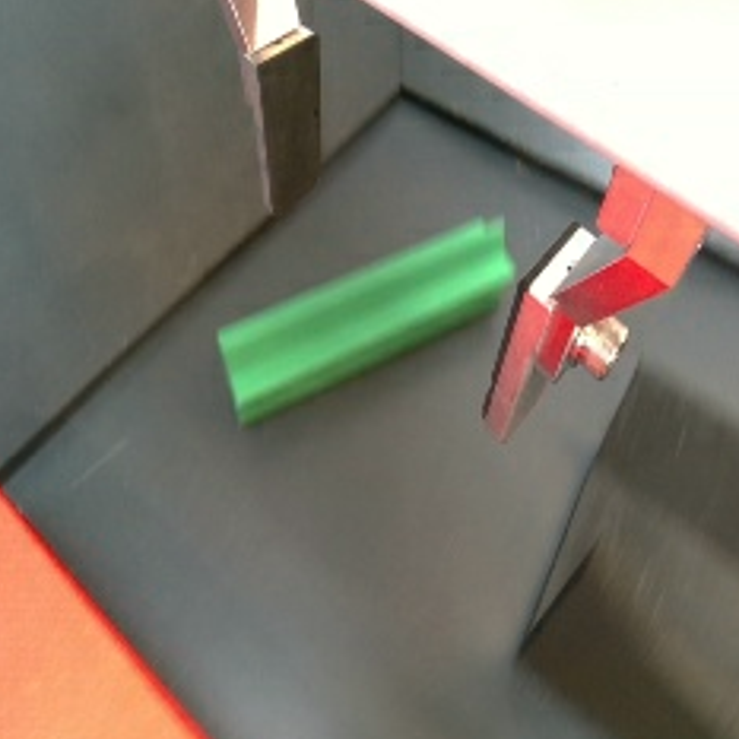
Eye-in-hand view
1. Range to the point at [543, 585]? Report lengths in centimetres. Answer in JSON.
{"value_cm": 20}
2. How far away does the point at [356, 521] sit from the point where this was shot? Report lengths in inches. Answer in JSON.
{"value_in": 8}
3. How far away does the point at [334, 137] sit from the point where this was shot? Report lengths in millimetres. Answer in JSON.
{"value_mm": 329}
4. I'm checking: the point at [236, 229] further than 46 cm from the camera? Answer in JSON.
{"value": false}
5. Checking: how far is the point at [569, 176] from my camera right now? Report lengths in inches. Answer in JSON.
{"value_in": 13}
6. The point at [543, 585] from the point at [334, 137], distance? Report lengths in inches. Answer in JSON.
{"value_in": 9}
